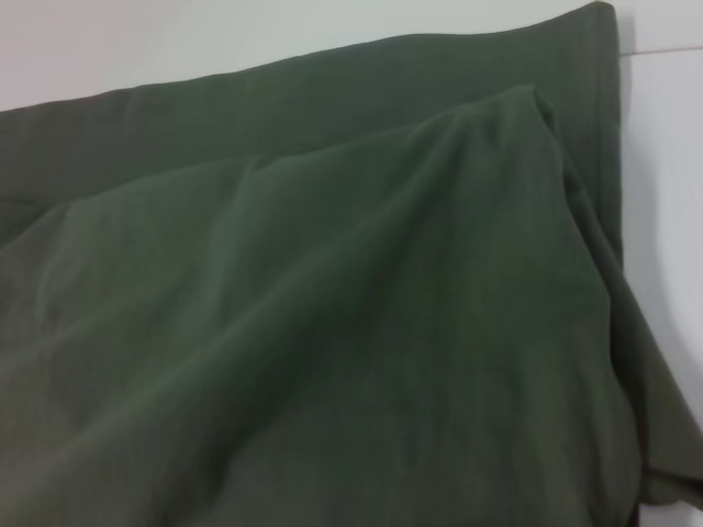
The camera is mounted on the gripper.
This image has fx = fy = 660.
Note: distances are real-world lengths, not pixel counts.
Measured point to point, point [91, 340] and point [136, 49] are 21.9cm apart.
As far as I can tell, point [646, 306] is 23.3cm from the camera.
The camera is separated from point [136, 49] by 43.4cm.
